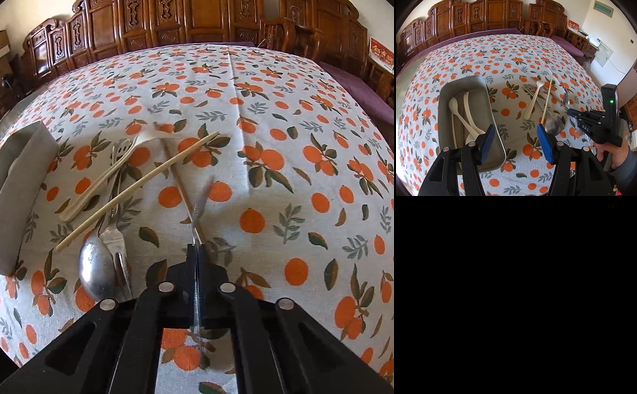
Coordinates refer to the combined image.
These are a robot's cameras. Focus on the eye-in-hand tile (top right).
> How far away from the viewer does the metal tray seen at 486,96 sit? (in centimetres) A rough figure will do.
24 centimetres
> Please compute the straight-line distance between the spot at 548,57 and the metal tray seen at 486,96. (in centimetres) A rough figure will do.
36 centimetres
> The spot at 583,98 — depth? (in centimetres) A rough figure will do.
30 centimetres
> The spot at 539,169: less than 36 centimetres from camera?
yes
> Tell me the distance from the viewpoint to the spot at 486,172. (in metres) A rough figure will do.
0.15 metres
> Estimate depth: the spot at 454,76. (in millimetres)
269 millimetres
